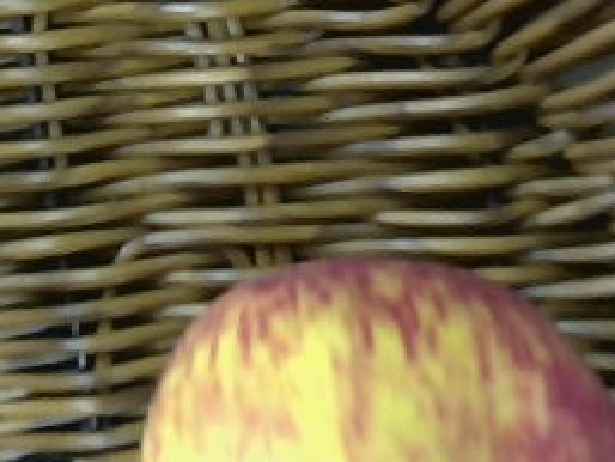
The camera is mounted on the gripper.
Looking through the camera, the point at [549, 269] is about 7.2 in away.
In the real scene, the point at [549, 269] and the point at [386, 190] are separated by 1.2 in, point to point.
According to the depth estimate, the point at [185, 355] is 5.8 in from the camera.
